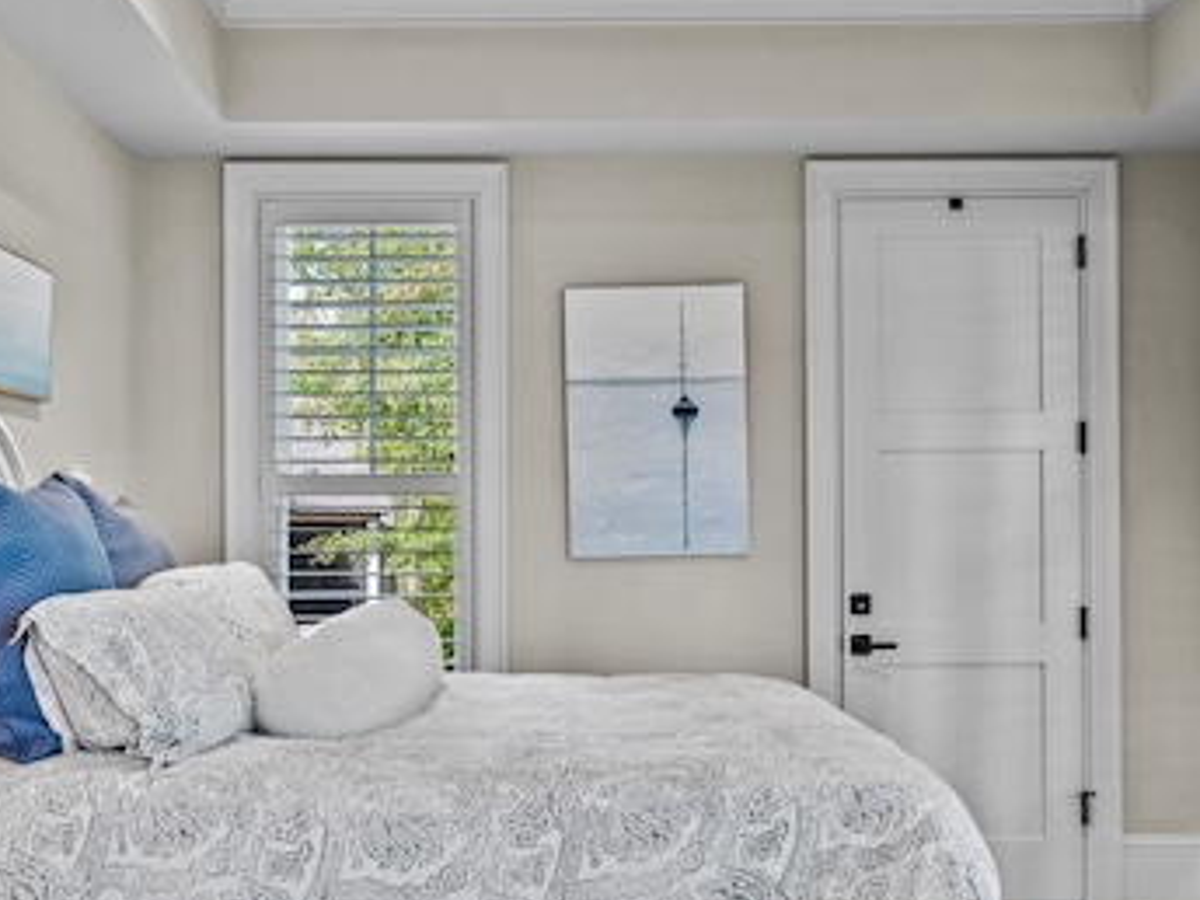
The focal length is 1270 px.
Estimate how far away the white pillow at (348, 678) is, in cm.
251.8
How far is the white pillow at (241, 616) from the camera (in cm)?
306.2
